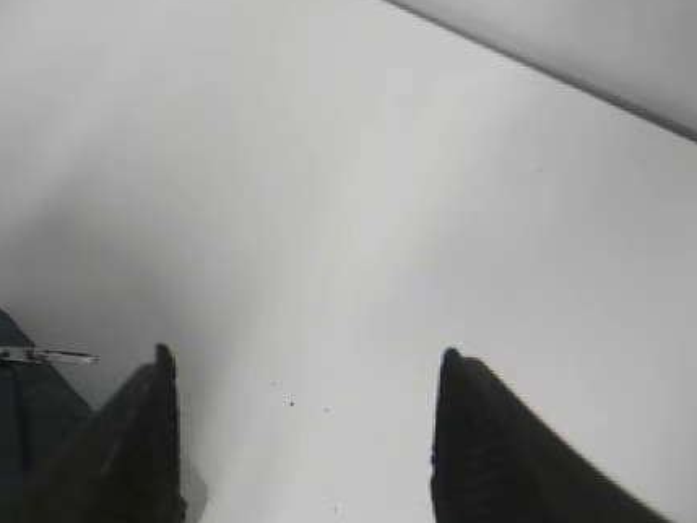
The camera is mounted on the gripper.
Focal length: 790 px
Question: What's the distance to point (358, 86) from the camera position? Tell me briefly.
Answer: Close to 34.7cm.

Question: What's the straight distance from point (234, 385) over to point (280, 135)? Answer in a sentence.
Answer: The distance is about 10.9cm.

Question: Where along the depth axis is point (309, 192), counting from the camera? Answer in a sentence.
Answer: It's roughly 34.0cm from the lens.

Question: Checking: how far is point (234, 385) from my camera right now? Answer in a sentence.
Answer: That's 32.8cm.

Question: Please tell me the depth of point (4, 278) as seen from the camera. Tell me briefly.
Answer: Approximately 34.9cm.

Question: I'd like the distance from the camera to point (134, 31). Answer in a sentence.
Answer: I'd say 36.3cm.

Question: How far off is point (280, 135) from whoever took this picture? Tell me briefly.
Answer: 34.7cm.

